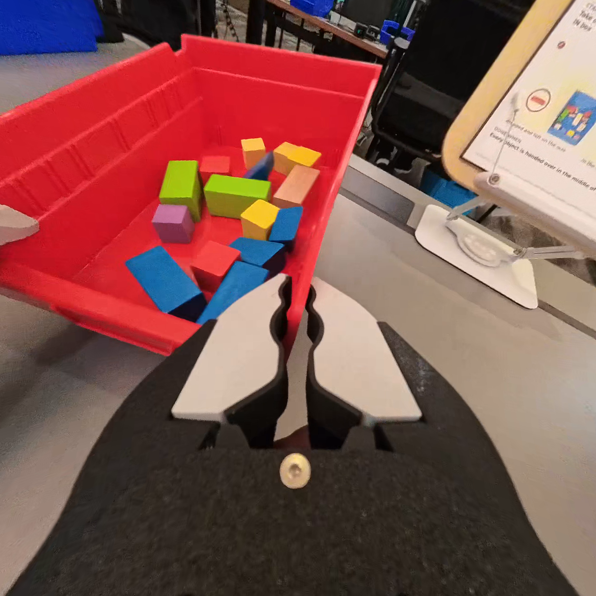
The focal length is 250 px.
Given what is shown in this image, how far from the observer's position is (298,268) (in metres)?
0.229

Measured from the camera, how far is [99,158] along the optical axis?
0.673 ft

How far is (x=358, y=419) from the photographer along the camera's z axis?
6.4 cm

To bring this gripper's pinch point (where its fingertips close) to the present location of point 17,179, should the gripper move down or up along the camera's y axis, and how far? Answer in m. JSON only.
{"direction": "up", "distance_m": 0.066}

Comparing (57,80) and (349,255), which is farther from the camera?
(57,80)

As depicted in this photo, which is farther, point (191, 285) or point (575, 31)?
point (575, 31)

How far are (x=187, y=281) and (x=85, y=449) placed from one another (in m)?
0.131

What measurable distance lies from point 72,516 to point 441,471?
72mm

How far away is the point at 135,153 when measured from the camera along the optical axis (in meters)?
0.232

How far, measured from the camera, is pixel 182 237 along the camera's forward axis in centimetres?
23.3

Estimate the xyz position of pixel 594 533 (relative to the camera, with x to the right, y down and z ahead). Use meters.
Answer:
(0.268, 0.213, 0.226)

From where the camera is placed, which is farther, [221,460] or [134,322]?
[134,322]

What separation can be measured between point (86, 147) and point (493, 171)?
16.24 inches

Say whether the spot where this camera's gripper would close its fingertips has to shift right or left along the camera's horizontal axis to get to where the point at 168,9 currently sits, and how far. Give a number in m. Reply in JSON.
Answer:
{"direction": "left", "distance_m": 0.401}

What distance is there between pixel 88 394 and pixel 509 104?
0.509 metres

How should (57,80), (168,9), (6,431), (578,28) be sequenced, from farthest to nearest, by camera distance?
(168,9) → (57,80) → (578,28) → (6,431)

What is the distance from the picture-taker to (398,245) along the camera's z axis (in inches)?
15.97

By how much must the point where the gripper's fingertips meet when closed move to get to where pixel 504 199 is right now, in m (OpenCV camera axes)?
(0.256, -0.112, 0.166)

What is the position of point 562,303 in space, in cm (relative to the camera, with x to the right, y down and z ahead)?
(46.5, 0.9, 43.9)

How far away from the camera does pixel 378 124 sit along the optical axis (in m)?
1.473

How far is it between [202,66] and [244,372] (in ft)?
1.133

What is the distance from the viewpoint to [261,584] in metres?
0.037

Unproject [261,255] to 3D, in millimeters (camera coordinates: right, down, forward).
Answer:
(-29, -34, 200)

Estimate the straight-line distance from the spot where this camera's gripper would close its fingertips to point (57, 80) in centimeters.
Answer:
64.0

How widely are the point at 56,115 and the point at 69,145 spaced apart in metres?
0.018

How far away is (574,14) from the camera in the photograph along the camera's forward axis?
0.259 metres

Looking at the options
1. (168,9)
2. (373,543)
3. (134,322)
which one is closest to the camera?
(373,543)
